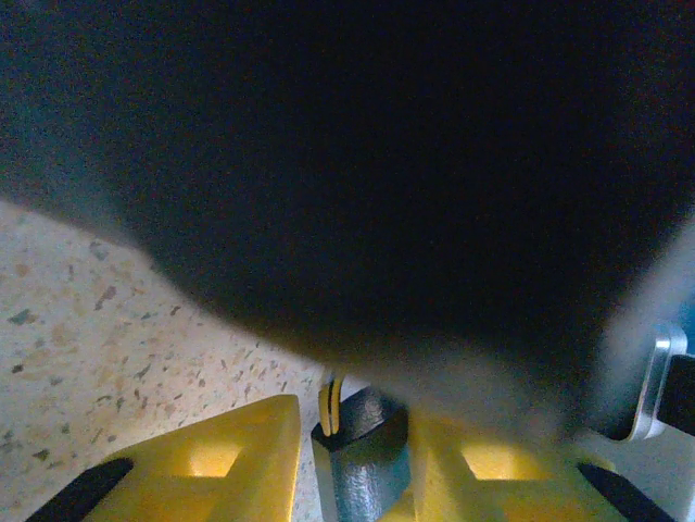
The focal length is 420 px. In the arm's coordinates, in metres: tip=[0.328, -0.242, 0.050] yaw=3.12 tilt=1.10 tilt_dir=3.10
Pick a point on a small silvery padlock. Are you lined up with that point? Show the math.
Small silvery padlock: at (361, 434)
Going straight down, the gripper lands at: (353, 415)
Error right in the image: about -0.002 m
Error up in the image: about -0.002 m
Image right, in the arm's axes = (cos(yaw), sin(yaw)) = (cos(3.12), sin(3.12)) = (-1.000, 0.022)
Image up, in the arm's axes = (-sin(yaw), cos(yaw)) = (-0.022, -1.000)
Move = error right * image right + error up * image up = -0.002 * (-1.000, 0.022) + (-0.002) * (-0.022, -1.000) = (0.002, 0.002) m
Goal = tip + move = (0.328, -0.242) + (0.002, 0.002) = (0.330, -0.240) m
Length of the move = sqrt(0.002^2 + 0.002^2) = 0.003 m
Lined up (within 0.02 m)? 0.003 < 0.02, so yes
